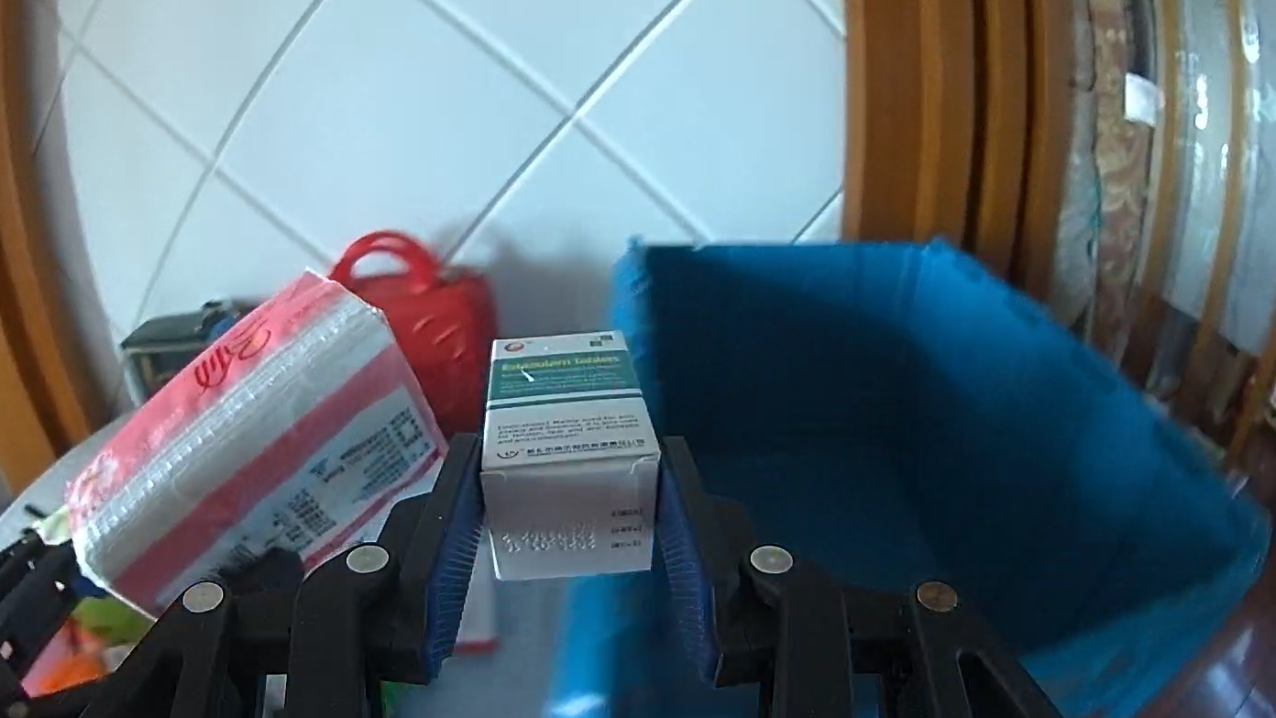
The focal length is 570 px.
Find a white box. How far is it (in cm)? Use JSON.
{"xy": [568, 469], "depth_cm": 10.7}
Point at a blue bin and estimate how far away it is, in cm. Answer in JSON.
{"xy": [904, 424], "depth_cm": 63.1}
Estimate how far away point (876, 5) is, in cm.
65.5
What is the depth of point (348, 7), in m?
0.705
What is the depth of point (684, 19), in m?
0.757
